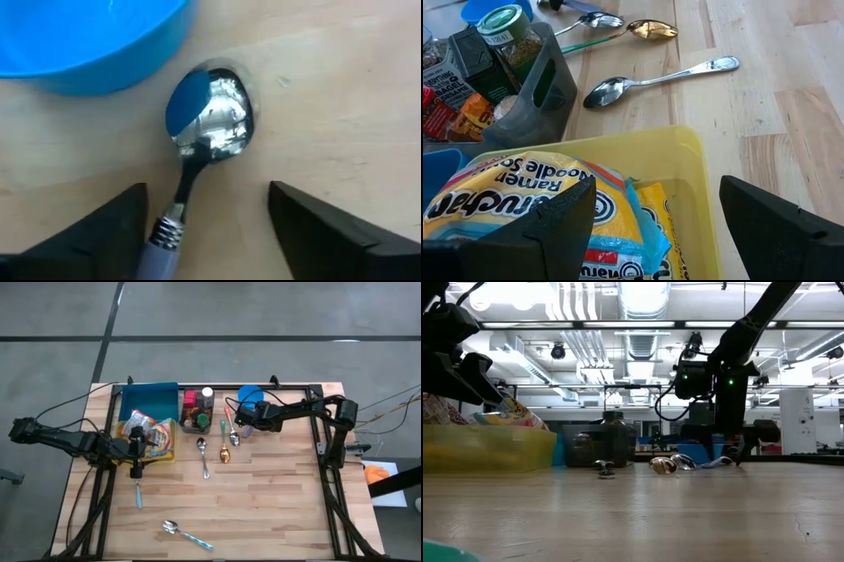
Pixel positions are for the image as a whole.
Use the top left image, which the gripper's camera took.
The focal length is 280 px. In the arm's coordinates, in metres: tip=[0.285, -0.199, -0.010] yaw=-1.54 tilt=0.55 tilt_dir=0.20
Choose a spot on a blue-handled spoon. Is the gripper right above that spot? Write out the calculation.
Blue-handled spoon: at (206, 114)
Spot straight below the gripper: (214, 196)
Gap right in the image ≈ -0.003 m
Gap up in the image ≈ 0.029 m
Image right, in the arm's axes = (cos(yaw), sin(yaw)) = (cos(-1.54), sin(-1.54)) = (0.031, -1.000)
Image up, in the arm's axes = (-sin(yaw), cos(yaw)) = (1.000, 0.031)
Move = gap right * image right + gap up * image up = -0.003 * (0.031, -1.000) + 0.029 * (1.000, 0.031) = (0.029, 0.004) m
Target = tip + move = (0.285, -0.199) + (0.029, 0.004) = (0.314, -0.195) m
Length of the move = sqrt(0.029^2 + 0.004^2) = 0.029 m
Lined up (within 0.02 m)? 0.029 >= 0.02, so no
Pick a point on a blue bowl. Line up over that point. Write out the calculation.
Blue bowl: at (44, 38)
Spot straight below the gripper: (214, 196)
Gap right in the image ≈ -0.076 m
Gap up in the image ≈ 0.069 m
Image right, in the arm's axes = (cos(yaw), sin(yaw)) = (cos(-1.54), sin(-1.54)) = (0.031, -1.000)
Image up, in the arm's axes = (-sin(yaw), cos(yaw)) = (1.000, 0.031)
Move = gap right * image right + gap up * image up = -0.076 * (0.031, -1.000) + 0.069 * (1.000, 0.031) = (0.067, 0.078) m
Target = tip + move = (0.285, -0.199) + (0.067, 0.078) = (0.352, -0.121) m
Length of the move = sqrt(0.067^2 + 0.078^2) = 0.103 m
Lined up already (within 0.02 m)? 0.103 >= 0.02, so no
